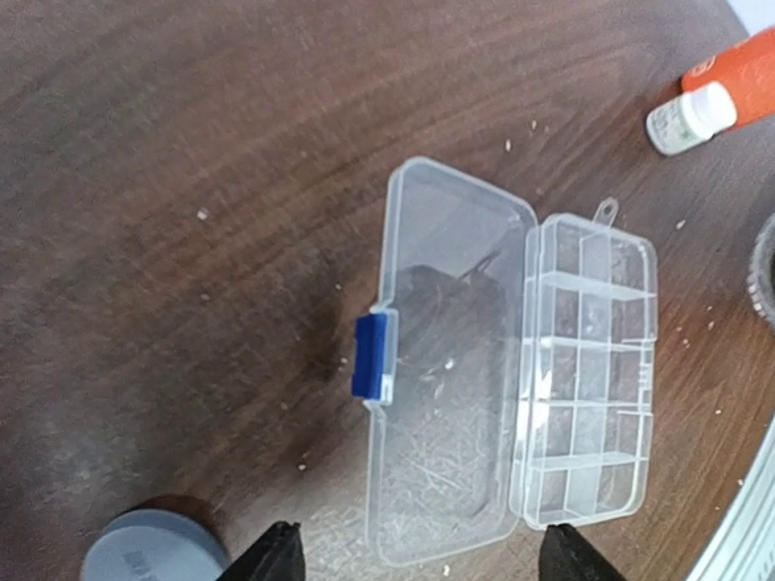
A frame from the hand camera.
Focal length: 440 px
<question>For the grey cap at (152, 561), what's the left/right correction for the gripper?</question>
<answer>Left: 8.2 cm</answer>
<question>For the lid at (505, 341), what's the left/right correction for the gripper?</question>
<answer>Right: 3.3 cm</answer>
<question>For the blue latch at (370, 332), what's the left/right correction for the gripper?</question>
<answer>Left: 1.6 cm</answer>
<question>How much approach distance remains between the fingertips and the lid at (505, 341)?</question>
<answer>9.3 cm</answer>
